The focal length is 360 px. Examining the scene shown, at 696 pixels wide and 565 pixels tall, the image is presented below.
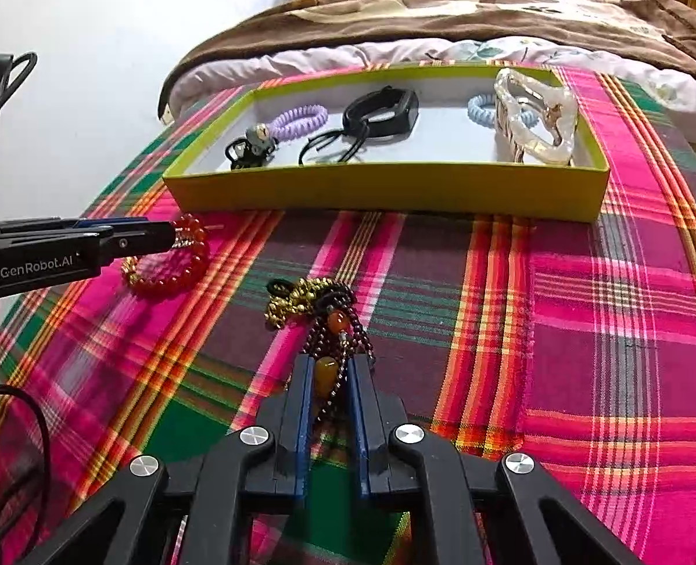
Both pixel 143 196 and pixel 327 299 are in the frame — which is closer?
pixel 327 299

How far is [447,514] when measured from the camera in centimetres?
5.4

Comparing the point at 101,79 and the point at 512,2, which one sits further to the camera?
the point at 101,79

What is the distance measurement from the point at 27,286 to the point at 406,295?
0.517ft

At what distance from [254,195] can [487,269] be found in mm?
142

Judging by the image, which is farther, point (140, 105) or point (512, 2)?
point (140, 105)

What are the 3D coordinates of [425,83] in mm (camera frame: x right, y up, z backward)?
(67, 164, -260)

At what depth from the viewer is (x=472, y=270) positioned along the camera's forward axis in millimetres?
158

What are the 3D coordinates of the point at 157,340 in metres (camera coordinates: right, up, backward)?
(-0.103, -0.032, -0.173)

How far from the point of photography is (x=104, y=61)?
1002 millimetres

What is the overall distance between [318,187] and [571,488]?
0.609 feet

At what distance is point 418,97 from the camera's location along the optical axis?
268mm

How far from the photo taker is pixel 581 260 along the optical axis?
145mm

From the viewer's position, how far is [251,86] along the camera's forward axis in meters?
0.428

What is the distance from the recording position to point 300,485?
6.7 centimetres

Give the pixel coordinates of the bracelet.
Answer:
[167,267]

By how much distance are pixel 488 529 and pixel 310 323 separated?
0.376 ft

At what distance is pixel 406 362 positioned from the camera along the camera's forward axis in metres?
0.138
